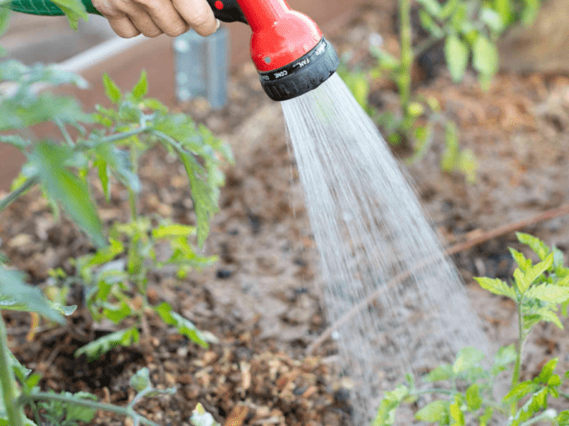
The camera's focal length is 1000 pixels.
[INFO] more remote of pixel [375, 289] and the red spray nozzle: pixel [375, 289]
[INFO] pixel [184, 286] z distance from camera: 92.1 centimeters
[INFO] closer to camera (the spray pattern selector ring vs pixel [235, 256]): the spray pattern selector ring
